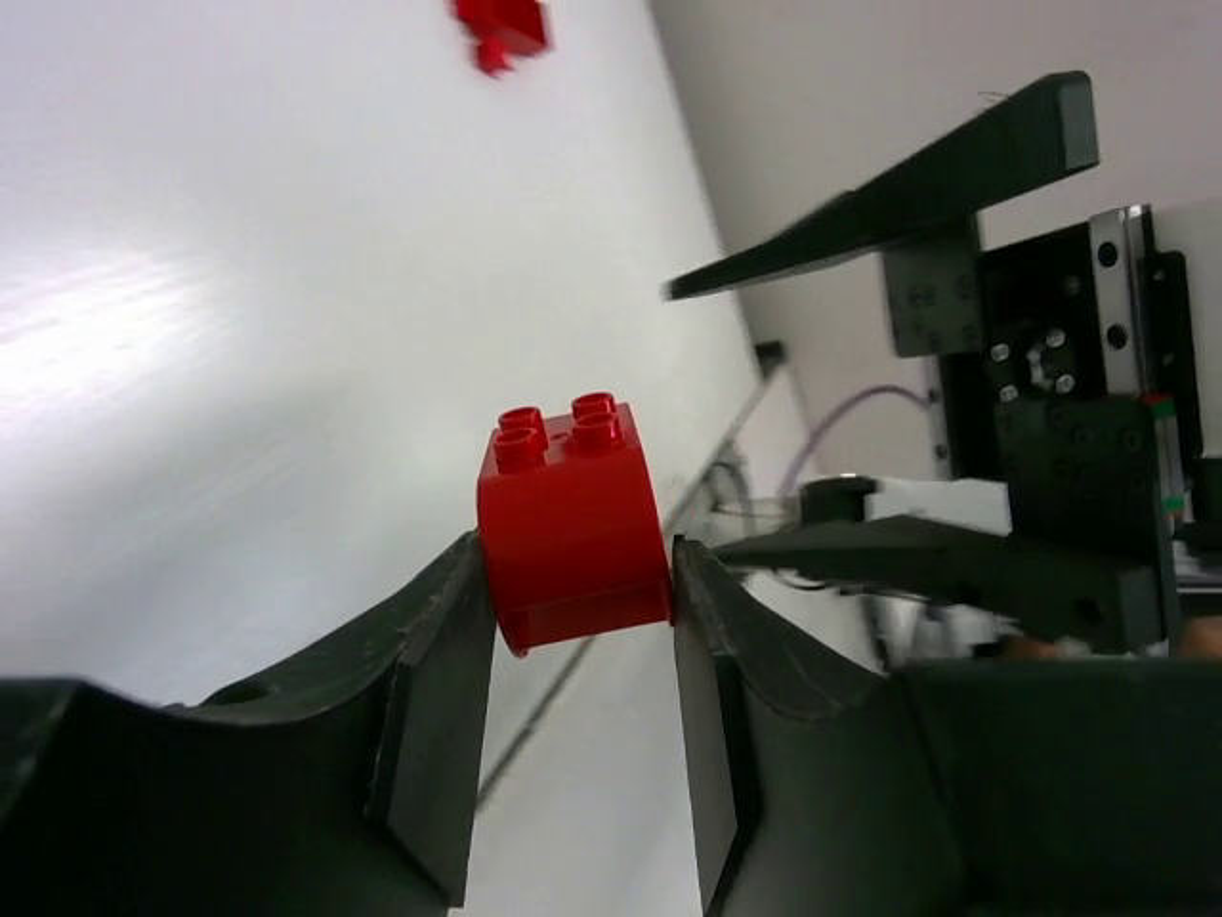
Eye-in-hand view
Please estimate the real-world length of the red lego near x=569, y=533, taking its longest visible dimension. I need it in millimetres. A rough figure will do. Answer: My estimate is 47 millimeters.
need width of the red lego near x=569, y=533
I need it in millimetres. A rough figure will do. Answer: Around 32 millimeters across.
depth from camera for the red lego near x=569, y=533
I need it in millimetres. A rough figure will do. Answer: 136 millimeters or so.
